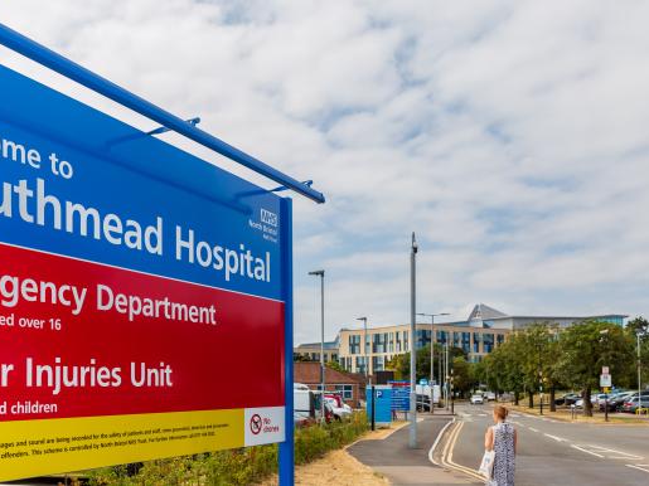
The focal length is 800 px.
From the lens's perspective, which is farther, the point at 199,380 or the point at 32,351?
the point at 199,380

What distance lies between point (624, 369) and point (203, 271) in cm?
5656

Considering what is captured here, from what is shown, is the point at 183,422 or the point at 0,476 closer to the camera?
the point at 0,476

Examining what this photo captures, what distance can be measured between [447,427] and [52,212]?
3968 cm

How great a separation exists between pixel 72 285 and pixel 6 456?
0.98 m

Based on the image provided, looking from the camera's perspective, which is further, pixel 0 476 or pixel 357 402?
pixel 357 402

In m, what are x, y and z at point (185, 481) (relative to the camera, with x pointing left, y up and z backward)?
(2.06, -3.55, -11.76)

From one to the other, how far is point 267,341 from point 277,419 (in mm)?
689

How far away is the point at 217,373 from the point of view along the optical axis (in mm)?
5685

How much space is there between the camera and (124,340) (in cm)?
468

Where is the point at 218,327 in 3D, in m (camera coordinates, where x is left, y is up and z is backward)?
(0.77, -0.62, -5.74)

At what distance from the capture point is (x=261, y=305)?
253 inches

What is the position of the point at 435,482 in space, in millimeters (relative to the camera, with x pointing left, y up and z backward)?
(-2298, -4995, -16745)

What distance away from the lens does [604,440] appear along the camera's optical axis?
32.4 metres

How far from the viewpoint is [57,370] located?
4.14 metres

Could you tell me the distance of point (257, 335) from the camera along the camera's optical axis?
631 centimetres

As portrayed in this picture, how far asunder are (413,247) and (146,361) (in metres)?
25.6

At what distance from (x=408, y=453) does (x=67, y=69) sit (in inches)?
849

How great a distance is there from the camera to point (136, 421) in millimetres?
4734

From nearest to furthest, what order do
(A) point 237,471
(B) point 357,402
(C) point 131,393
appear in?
1. (C) point 131,393
2. (A) point 237,471
3. (B) point 357,402

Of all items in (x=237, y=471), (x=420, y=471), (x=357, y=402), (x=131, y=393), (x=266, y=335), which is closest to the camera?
(x=131, y=393)

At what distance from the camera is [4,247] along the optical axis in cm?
390

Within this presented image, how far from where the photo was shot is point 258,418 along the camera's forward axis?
6297 millimetres
